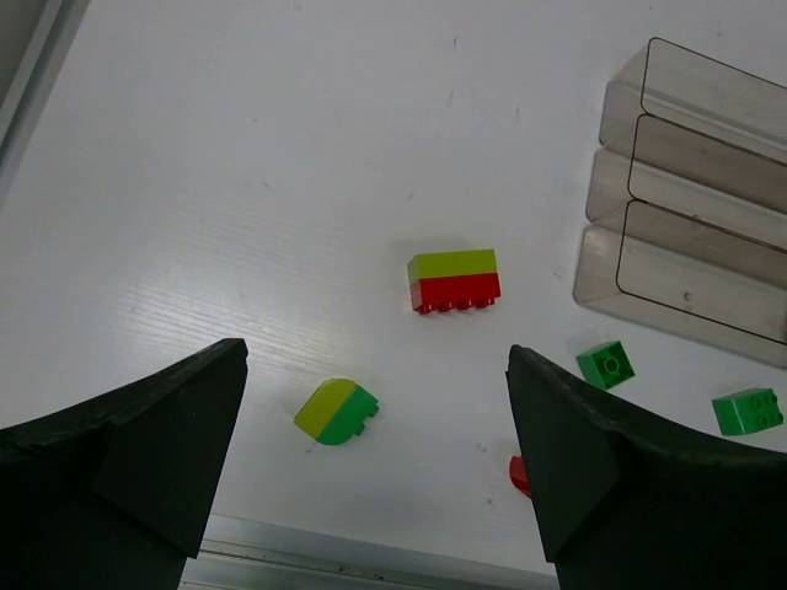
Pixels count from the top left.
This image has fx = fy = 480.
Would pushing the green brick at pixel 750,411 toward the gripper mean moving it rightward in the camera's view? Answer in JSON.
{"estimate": "no"}
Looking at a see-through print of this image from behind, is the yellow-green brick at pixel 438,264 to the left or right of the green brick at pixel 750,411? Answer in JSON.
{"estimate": "right"}
